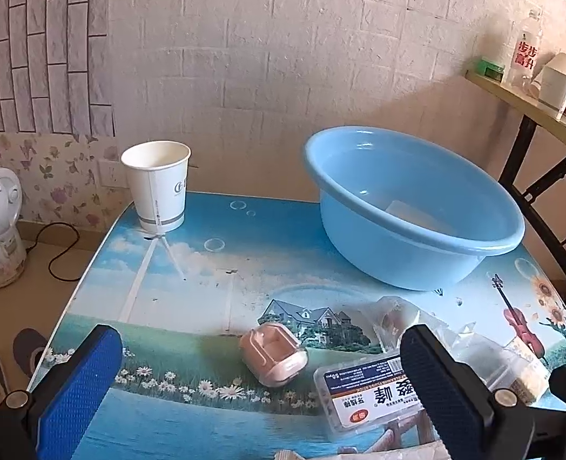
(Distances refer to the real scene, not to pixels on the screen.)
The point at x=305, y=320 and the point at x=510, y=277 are 29.6cm apart.
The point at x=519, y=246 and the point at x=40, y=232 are 137.5cm apart.
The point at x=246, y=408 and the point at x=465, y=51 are 85.6cm apart.
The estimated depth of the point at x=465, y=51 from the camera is 64.2cm.
